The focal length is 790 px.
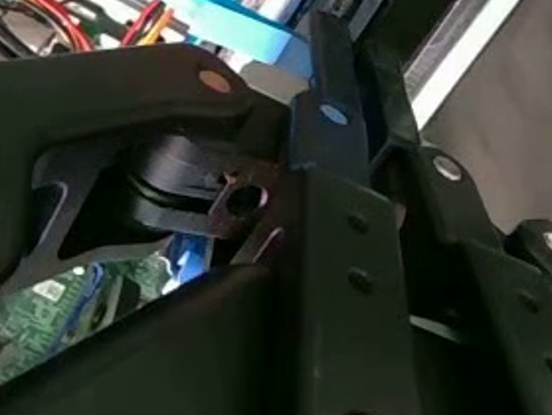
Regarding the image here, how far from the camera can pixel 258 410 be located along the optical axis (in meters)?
0.07

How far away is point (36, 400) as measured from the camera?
6.7 cm

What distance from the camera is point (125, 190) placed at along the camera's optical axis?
0.363 ft

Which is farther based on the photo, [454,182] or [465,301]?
[454,182]

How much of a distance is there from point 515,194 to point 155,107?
0.511ft

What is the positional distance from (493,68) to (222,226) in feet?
0.70

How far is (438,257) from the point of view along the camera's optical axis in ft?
0.35

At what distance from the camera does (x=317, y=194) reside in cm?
9.5

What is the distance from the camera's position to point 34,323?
15.47 inches

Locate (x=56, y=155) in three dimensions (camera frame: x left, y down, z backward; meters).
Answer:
(0.025, -0.006, -0.089)

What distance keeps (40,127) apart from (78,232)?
26 mm

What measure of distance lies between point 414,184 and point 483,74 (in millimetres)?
201

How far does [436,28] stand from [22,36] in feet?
0.57

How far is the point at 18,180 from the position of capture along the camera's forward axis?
0.262 feet

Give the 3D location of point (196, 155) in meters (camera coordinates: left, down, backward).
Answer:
(0.011, -0.007, -0.108)

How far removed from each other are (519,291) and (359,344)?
0.03m

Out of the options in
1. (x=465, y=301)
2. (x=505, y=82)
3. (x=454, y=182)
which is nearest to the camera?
(x=465, y=301)

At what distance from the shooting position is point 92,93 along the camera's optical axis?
9.6cm

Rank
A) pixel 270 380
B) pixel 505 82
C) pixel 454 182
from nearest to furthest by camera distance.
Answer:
1. pixel 270 380
2. pixel 454 182
3. pixel 505 82

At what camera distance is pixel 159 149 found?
10.7 centimetres

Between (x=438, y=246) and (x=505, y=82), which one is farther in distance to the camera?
(x=505, y=82)

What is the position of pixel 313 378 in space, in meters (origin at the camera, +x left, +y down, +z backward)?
(-0.003, 0.015, -0.071)
